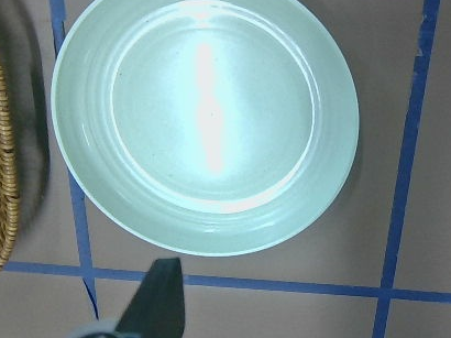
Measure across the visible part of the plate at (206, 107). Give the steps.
Actual size ≈ 19.5 cm
Edges: (52, 110), (358, 110)
Size in the image = 358 - 52 = 306 px
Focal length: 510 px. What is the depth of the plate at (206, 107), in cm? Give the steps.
Distance = focal length * actual size / size in the image = 510 * 19.5 / 306 = 32.5 cm
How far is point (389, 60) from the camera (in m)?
0.334
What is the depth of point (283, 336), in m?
0.428
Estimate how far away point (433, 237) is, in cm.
38.6
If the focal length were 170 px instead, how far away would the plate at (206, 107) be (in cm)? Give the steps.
Distance = focal length * actual size / size in the image = 170 * 19.5 / 306 = 10.8 cm
